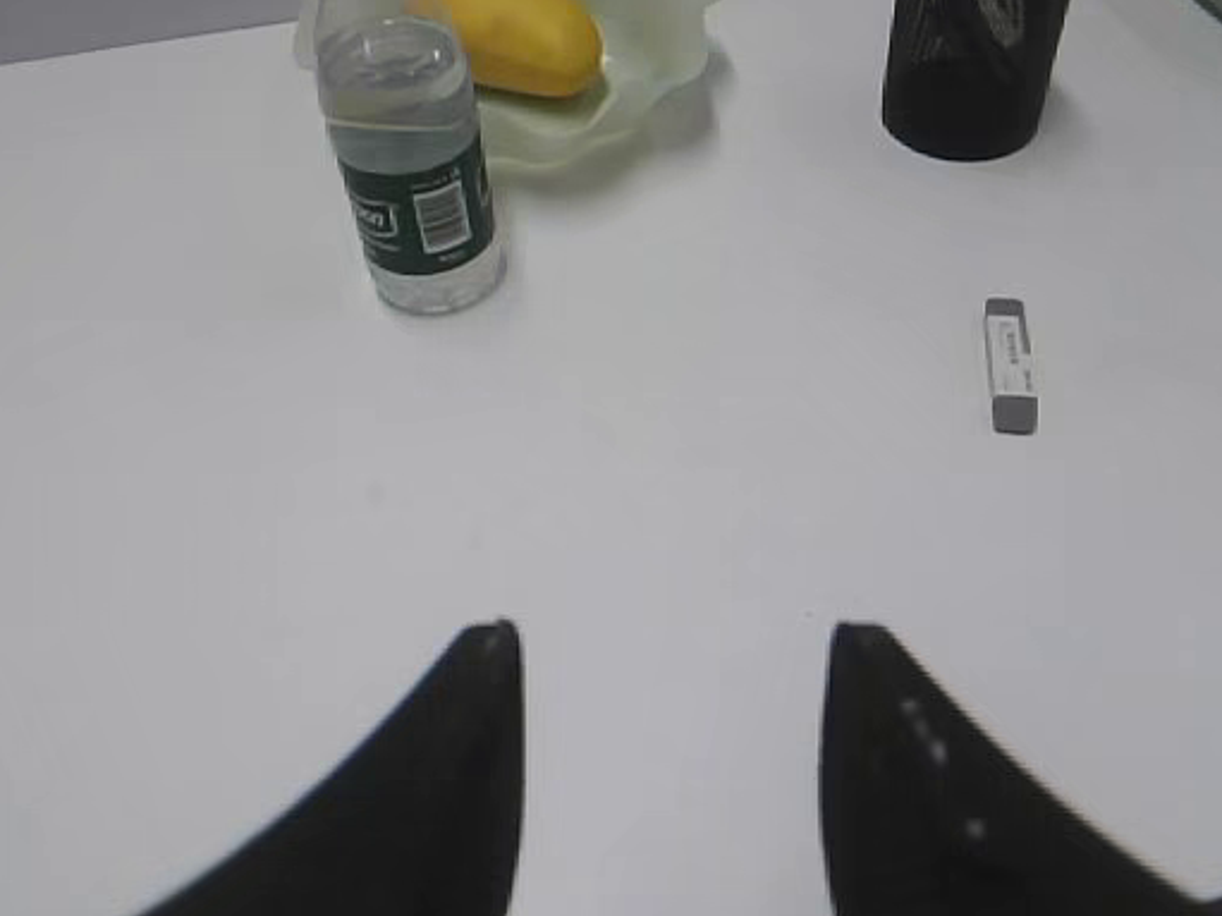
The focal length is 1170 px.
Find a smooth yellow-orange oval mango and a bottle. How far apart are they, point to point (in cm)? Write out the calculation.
Smooth yellow-orange oval mango: pixel (529, 34), depth ≈ 58.0 cm
Bottle: pixel (390, 63), depth ≈ 41.8 cm
Offset in the image plane ≈ 6.8 cm
Depth offset = 58.0 - 41.8 = 16.2 cm
Straight-line distance = √(offset in the image plane² + depth offset²) = √(6.8² + 16.2²) = 17.6 cm
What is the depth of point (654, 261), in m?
0.530
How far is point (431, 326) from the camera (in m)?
0.505
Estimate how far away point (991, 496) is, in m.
0.434
